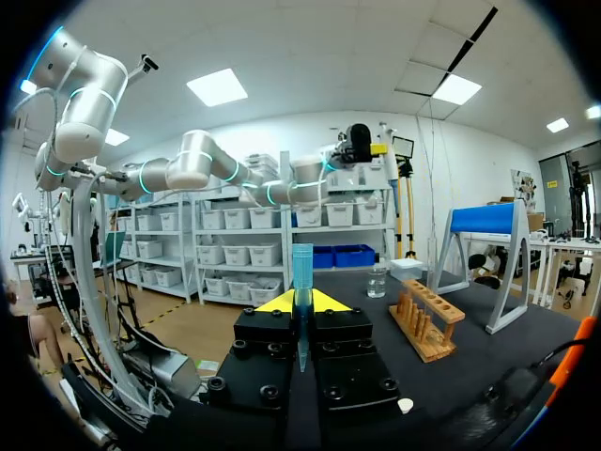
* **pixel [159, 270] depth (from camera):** 2.38 m.
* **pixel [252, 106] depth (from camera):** 2.39 m.
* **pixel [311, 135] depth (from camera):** 2.63 m.
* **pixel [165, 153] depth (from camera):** 2.86 m.
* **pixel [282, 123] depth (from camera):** 2.68 m.
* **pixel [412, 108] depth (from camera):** 2.31 m.
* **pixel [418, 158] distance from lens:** 2.47 m.
